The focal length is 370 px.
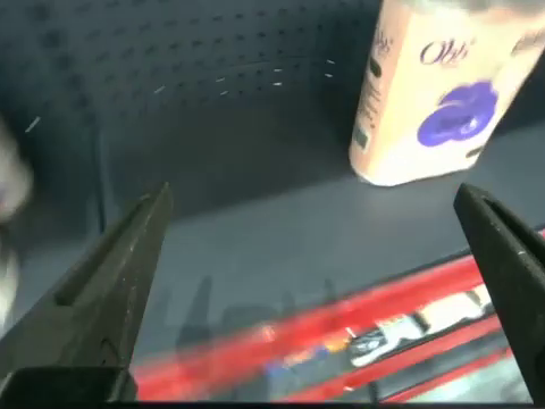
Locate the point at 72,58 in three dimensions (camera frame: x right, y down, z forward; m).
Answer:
(-0.216, -0.158, 0.410)

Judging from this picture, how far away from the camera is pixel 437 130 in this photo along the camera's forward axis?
0.356 m

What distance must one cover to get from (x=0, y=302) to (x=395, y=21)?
39.2 centimetres

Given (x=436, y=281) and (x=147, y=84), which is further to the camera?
(x=147, y=84)

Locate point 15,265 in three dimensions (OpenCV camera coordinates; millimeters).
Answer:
(-237, 56, 350)

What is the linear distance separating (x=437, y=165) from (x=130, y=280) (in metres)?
0.380

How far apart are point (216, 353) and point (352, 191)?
21.9 cm

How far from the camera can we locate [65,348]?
0.069 m

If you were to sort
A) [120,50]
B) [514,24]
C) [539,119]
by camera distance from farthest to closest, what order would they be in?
1. [539,119]
2. [120,50]
3. [514,24]

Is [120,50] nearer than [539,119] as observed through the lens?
Yes

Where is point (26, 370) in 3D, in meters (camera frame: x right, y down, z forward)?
(-0.042, 0.028, 0.064)

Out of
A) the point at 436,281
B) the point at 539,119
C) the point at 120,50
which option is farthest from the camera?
the point at 539,119

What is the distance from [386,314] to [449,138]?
0.188m

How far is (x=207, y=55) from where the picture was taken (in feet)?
1.473

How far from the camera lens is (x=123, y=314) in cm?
9.0

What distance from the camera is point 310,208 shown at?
0.392 m

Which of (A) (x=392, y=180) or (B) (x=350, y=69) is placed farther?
(B) (x=350, y=69)

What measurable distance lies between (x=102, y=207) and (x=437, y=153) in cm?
35.6

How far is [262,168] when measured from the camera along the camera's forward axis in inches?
16.89

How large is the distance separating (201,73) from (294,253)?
259mm

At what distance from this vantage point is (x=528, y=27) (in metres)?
0.294

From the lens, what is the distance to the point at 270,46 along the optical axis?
464 mm

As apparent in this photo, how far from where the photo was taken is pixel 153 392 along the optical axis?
30.1 centimetres
